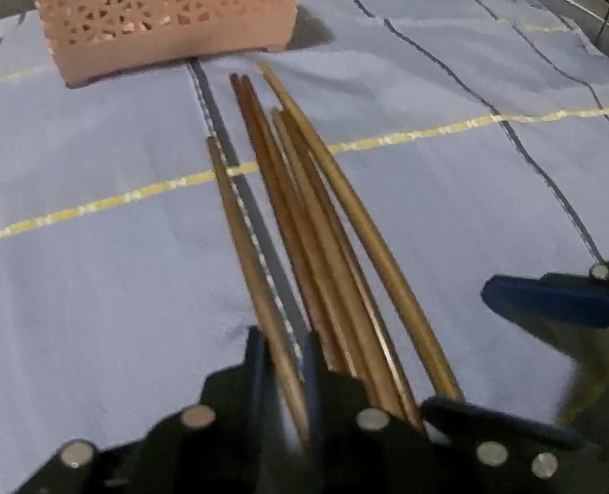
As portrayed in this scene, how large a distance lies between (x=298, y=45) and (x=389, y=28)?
3.61 inches

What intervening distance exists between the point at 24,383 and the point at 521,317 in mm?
190

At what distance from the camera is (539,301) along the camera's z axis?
0.126 meters

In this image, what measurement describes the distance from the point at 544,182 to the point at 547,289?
3.78 inches

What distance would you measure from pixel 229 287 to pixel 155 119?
10.4 cm

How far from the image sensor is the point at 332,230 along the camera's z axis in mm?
151

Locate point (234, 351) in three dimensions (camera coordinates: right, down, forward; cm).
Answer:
(-2.2, 3.4, 12.3)

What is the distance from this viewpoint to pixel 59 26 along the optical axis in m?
0.158

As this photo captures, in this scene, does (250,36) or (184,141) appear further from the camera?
(250,36)

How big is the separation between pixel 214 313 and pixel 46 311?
0.063 m

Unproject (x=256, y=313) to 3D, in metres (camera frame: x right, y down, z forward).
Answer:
(-0.016, 0.023, 0.131)

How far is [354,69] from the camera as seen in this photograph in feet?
0.731

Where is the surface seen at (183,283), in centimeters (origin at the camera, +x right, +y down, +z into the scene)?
(-4.3, 1.3, 13.3)

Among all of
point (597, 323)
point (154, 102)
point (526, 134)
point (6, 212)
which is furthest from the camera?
point (526, 134)

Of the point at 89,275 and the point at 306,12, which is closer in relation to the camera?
the point at 89,275

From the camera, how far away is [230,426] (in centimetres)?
7.5

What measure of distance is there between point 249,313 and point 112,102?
0.145 m

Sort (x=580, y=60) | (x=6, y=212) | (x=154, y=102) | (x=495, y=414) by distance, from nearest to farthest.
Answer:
(x=495, y=414), (x=6, y=212), (x=154, y=102), (x=580, y=60)

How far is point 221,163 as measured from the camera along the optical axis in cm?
16.7

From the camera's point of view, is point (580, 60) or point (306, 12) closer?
point (306, 12)

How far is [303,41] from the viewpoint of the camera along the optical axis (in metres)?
0.239

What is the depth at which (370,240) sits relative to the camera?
0.493 feet

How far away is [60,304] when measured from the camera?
0.120 meters
